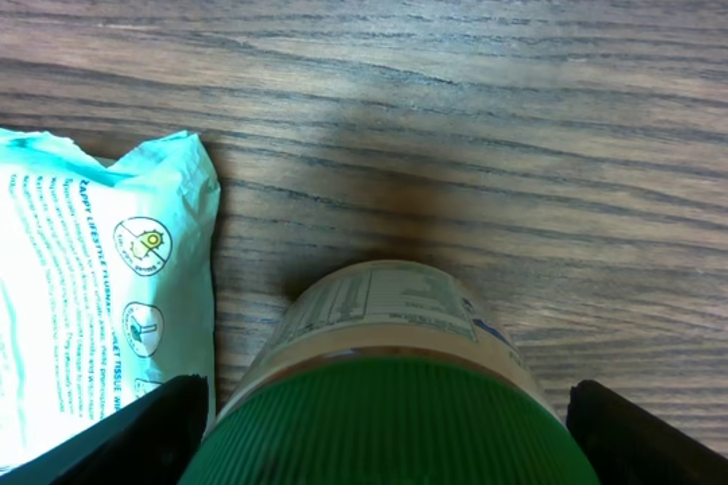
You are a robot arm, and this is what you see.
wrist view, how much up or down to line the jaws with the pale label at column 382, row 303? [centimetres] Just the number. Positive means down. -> -2.2
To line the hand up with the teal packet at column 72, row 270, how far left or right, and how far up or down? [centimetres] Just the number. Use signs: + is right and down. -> [-7.1, -2.5]
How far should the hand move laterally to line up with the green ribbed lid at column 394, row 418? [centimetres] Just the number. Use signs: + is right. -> 0.1
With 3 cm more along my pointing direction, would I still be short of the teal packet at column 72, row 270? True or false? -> false
